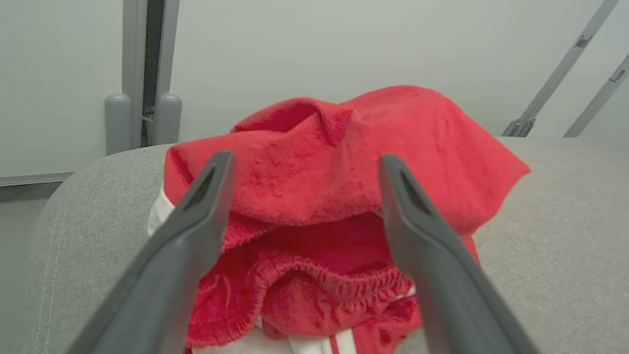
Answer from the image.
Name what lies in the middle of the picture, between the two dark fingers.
a pile of red fabric

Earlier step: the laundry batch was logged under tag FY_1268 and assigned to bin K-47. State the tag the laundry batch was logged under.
The laundry batch was logged under tag FY_1268.

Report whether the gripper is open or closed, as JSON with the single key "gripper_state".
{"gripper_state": "open"}

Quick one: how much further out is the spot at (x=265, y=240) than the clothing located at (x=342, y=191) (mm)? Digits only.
31

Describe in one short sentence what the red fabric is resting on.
The red fabric is resting on a grey padded surface.

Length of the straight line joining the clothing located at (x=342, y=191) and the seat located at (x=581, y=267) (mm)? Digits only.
321

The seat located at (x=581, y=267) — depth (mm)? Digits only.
351

